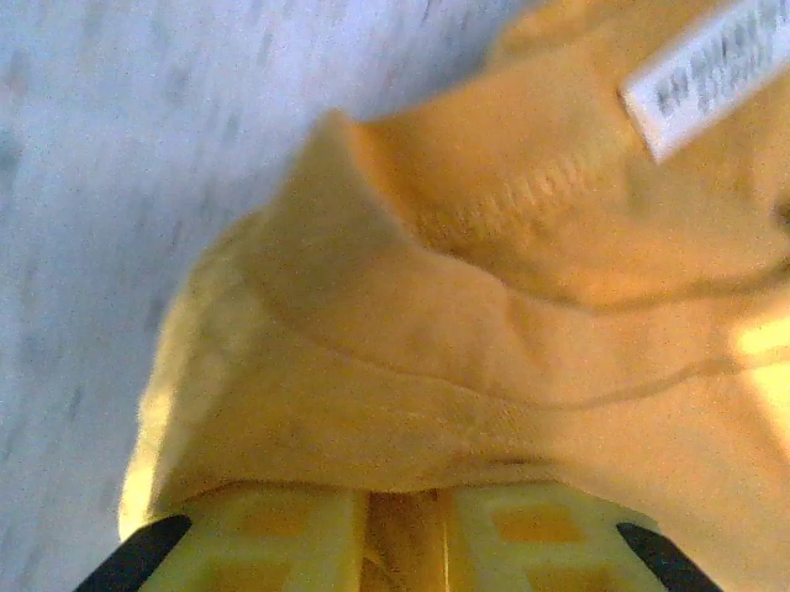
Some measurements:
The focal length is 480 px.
Input: What is the two-direction offset between the gripper axis and the plain orange cloth located at (494,321) in centimeters? No need to be exact.
Output: It needs 2 cm to the right and 3 cm up.
Input: need to line the fingers up with the white label located at (710,68), which way, left or right?
Output: My answer: right.
Input: Using the camera on the wrist, should the hand be nudged up or down to point right at the white label located at (710,68)?
Output: Up, in the camera frame.
Input: Along the gripper's forward direction, how far do the fingertips have left to the plain orange cloth located at (494,321) in centimeters? No need to be exact.
Output: It's 1 cm.
Input: Please estimate how far the white label located at (710,68) lies ahead of the gripper tips along its pointing axis. (Unit: centimeters) No need to be exact.
Output: 4 cm in the pointing direction.
